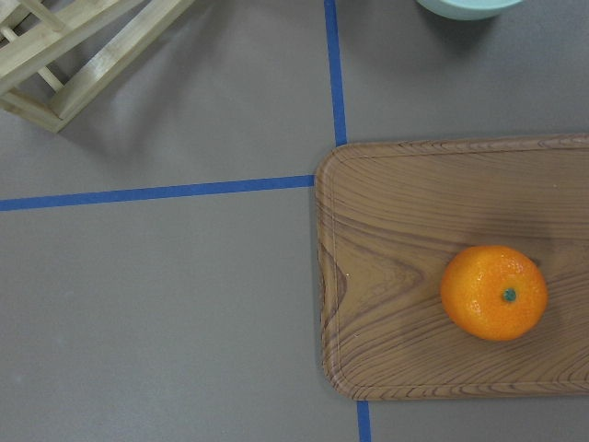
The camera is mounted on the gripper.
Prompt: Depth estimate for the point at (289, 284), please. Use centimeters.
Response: 37.2 centimeters

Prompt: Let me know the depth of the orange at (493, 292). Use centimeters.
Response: 30.5 centimeters

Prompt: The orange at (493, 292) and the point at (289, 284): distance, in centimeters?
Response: 16.1 centimeters

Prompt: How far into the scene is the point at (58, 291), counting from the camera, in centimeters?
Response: 38.0 centimeters

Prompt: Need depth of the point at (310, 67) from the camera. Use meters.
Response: 0.381 meters

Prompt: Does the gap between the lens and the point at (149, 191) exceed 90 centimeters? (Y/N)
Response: N

